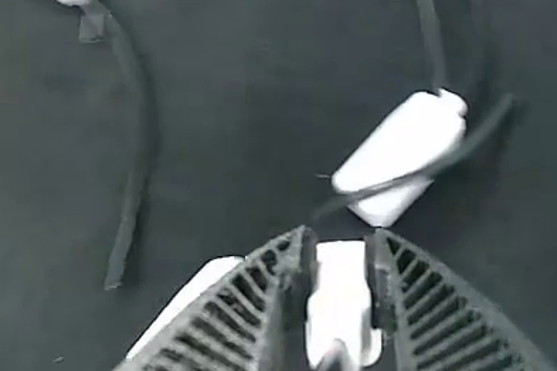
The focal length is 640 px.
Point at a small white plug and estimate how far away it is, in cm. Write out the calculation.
Location: (342, 298)
Opposite edges: (308, 314), (370, 314)
Size in pixels = 370 − 308 = 62 px
Physical size ≈ 1.2 cm
Depth = focal length × physical size / size in pixels = 640 × 1.2 / 62 = 12.4 cm
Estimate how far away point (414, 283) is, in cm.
11.3
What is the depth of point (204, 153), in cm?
26.3
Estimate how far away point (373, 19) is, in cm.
27.6
